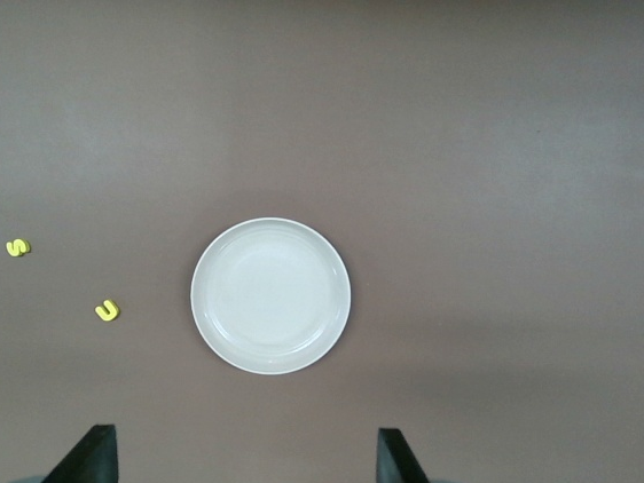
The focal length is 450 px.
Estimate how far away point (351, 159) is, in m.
0.548
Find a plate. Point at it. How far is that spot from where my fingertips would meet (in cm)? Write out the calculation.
Where the fingertips would meet: at (251, 437), depth: about 16.4 cm
Plate: at (271, 288), depth: about 57.0 cm
Ahead = object depth - fingertip depth = 57.0 - 16.4 = 40.6 cm
Right of the fingertips: about -0.1 cm
Down from the fingertips: about -4.4 cm
Straight-line distance = sqrt(ahead^2 + right^2 + down^2) = sqrt(40.6^2 + (-0.1)^2 + (-4.4)^2) = 40.8 cm
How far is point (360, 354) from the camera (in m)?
0.584
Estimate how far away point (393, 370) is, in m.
0.586
